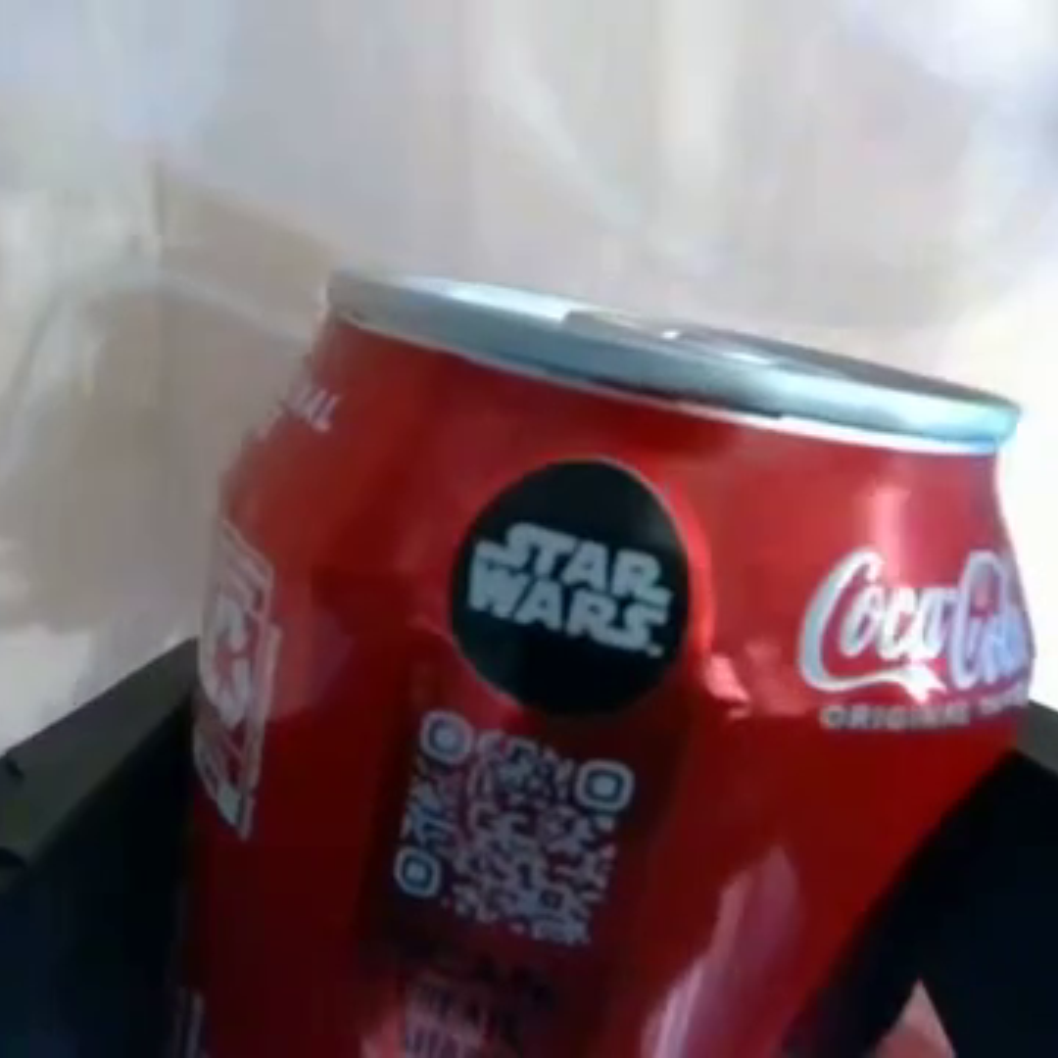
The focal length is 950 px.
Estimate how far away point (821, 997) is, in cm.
6.9
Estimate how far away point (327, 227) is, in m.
0.149
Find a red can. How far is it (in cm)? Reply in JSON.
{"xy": [618, 648], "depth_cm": 6.0}
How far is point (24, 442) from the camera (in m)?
0.145
